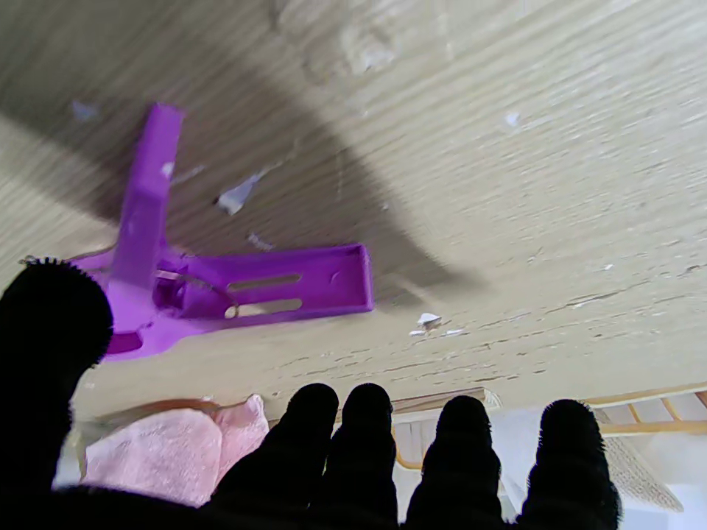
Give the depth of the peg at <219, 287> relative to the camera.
about 15.5 centimetres

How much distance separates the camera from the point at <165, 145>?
about 9.6 centimetres

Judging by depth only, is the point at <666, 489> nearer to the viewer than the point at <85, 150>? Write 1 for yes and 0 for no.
0

